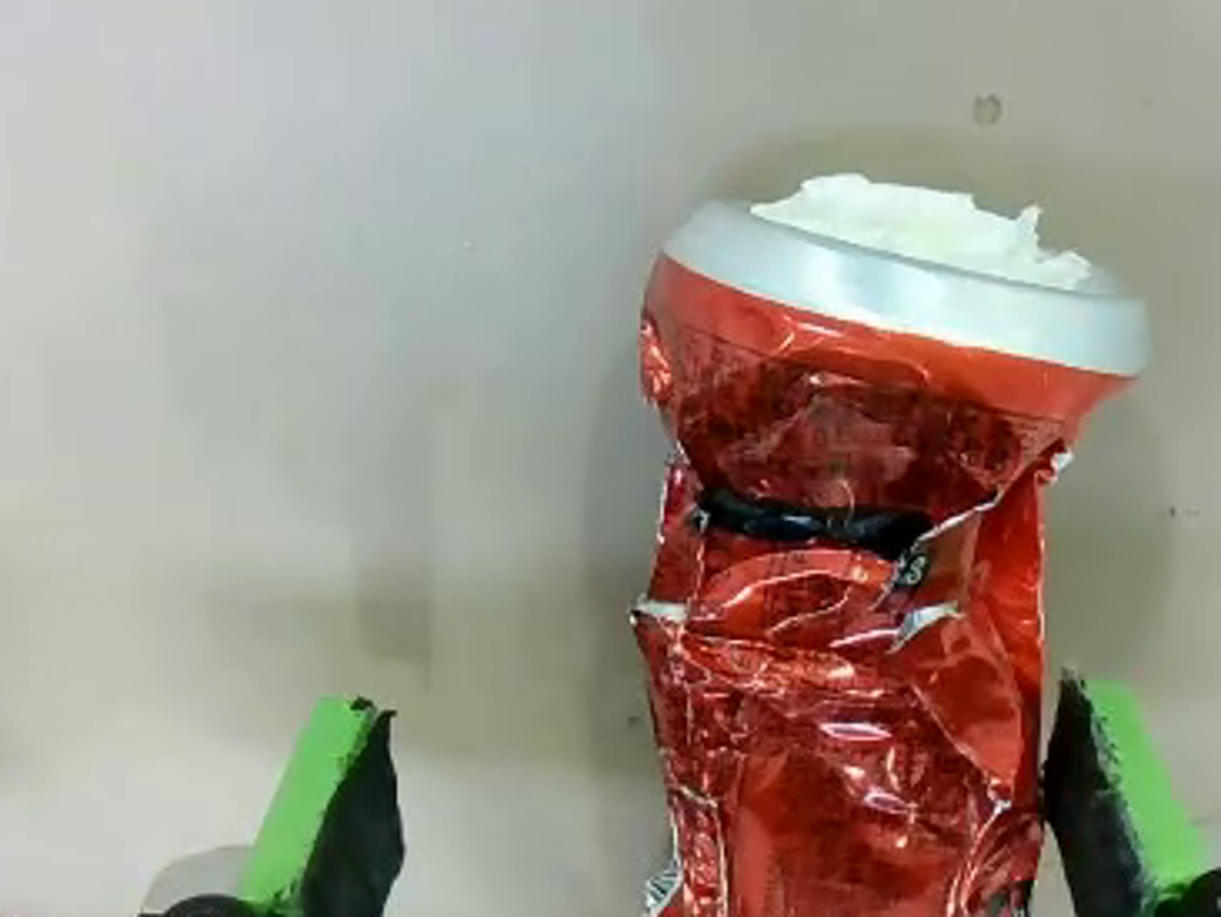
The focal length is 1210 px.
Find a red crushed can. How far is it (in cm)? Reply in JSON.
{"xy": [849, 671], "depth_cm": 12.0}
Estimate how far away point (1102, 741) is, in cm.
12.6
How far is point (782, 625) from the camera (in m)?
0.119
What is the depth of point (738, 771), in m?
0.125
